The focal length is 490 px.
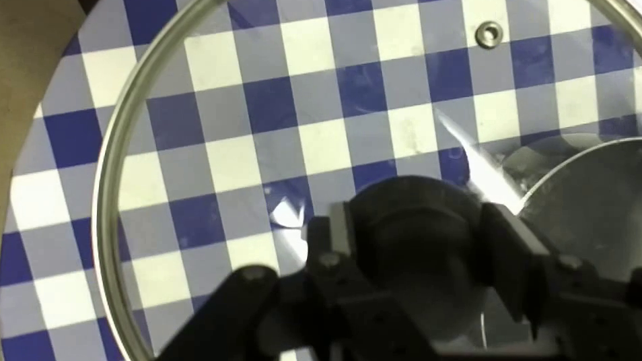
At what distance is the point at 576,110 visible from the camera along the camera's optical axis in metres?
0.462

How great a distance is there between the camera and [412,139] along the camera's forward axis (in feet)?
1.462

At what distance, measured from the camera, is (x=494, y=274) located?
16.1cm

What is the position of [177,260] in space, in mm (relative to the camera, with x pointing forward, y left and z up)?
(437, 126, -70)

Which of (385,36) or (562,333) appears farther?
(385,36)

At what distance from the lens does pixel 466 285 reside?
0.151m

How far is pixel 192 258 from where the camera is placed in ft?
1.437

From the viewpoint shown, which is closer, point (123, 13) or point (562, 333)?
point (562, 333)

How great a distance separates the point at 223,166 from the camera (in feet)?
1.411

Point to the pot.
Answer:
[612, 206]

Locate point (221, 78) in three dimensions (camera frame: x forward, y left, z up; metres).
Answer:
(0.419, 0.085, 0.086)

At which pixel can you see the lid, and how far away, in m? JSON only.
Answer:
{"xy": [324, 97], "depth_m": 0.430}

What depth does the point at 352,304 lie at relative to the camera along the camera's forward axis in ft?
0.331

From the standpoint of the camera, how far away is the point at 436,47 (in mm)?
437

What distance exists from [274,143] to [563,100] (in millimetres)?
271

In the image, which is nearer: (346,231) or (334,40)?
(346,231)

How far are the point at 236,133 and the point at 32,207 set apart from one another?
18.1 centimetres

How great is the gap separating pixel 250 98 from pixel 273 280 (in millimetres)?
326

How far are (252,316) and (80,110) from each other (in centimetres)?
36.9
